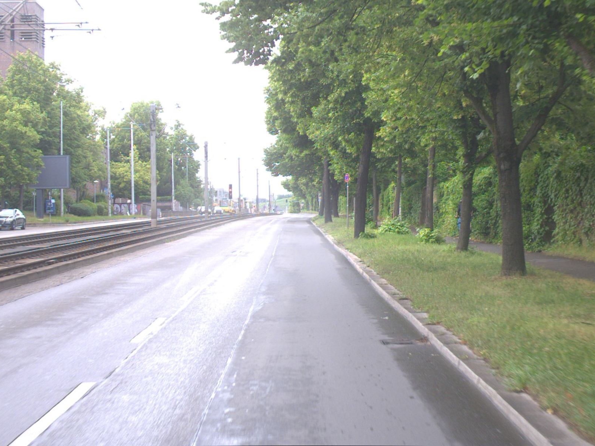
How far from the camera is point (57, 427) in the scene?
8.59m

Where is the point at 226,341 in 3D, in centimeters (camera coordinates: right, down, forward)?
(-75, 125, 1357)

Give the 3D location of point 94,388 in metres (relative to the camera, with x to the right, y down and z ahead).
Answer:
(-1.63, 1.32, 10.25)

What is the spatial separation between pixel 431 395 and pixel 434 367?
5.13 feet

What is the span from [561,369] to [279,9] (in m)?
13.1

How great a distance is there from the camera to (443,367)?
11507mm

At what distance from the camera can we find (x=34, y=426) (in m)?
8.48

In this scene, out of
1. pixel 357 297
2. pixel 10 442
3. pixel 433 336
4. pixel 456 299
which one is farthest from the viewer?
pixel 357 297

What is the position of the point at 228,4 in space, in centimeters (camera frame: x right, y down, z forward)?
(-118, -371, 2175)

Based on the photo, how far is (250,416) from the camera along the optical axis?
898 centimetres

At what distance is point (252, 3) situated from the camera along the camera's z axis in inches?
843

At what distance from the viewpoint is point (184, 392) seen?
33.1 feet

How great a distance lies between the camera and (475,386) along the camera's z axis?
10.4 metres

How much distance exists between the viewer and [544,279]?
68.4ft

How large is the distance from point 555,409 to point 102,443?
303 cm

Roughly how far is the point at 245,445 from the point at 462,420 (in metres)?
1.70

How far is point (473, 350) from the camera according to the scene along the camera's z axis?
12112 mm

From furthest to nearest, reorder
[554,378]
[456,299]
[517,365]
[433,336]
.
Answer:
1. [456,299]
2. [433,336]
3. [517,365]
4. [554,378]

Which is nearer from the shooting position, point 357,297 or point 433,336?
point 433,336

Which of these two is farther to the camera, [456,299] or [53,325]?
[456,299]

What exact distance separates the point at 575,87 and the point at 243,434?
15.4 meters

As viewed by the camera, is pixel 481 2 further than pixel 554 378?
Yes

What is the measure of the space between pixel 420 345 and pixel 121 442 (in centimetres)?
588
